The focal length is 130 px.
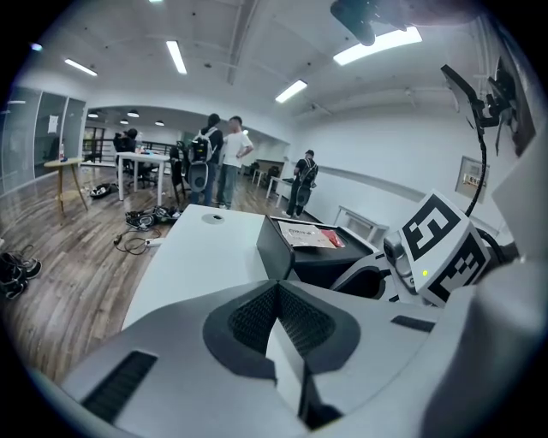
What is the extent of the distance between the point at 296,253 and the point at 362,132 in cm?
329.1

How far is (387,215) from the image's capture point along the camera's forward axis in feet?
5.94

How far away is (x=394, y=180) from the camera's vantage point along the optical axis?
1.69m

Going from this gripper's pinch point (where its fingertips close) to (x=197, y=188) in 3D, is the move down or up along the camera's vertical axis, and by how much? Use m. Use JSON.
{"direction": "up", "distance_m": 0.514}

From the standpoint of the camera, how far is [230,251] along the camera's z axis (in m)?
0.26

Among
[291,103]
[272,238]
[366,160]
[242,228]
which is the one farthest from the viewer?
[291,103]

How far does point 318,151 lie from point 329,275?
3.86m

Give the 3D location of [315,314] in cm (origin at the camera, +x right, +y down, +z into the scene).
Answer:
(2.3, 5.6, 6.4)

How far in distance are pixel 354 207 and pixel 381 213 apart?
0.56 m

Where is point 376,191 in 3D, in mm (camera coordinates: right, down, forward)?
(1855, -489, 2009)

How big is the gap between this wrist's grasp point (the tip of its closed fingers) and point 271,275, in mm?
110

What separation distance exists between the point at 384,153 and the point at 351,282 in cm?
281.2

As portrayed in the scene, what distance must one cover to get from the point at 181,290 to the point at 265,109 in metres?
4.95

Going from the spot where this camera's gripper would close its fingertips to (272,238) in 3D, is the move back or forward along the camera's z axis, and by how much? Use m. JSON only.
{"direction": "forward", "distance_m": 0.116}

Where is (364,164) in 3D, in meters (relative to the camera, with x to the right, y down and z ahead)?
(1.779, -1.065, 2.193)

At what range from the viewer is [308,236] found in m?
0.23

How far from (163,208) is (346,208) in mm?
2773

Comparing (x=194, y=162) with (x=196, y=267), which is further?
(x=194, y=162)

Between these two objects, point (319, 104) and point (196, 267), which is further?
point (319, 104)

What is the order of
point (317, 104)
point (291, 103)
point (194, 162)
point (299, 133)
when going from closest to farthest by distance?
point (194, 162)
point (317, 104)
point (291, 103)
point (299, 133)

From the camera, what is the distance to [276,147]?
501.9 cm

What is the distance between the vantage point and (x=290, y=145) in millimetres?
4406

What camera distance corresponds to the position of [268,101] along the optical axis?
3.37 meters

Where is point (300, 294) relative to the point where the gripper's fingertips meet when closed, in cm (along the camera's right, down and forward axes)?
(0.9, -0.2, -3.1)

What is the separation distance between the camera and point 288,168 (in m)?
4.57

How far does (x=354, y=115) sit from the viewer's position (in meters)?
2.27

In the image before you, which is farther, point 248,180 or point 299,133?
point 248,180
